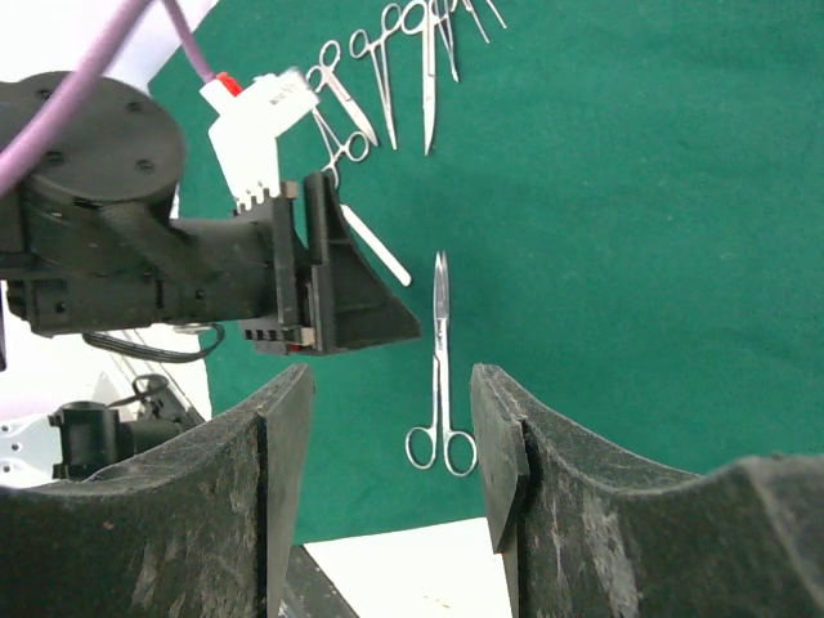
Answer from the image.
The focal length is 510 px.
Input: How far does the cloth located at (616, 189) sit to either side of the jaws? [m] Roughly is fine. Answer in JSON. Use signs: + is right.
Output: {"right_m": 0.13}
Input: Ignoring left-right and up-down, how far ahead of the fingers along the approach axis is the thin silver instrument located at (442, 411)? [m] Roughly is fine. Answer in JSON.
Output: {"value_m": 0.10}
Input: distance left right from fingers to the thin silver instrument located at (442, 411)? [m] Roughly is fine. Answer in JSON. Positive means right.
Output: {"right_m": 0.03}
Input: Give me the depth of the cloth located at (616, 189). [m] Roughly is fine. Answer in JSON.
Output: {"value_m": 0.30}
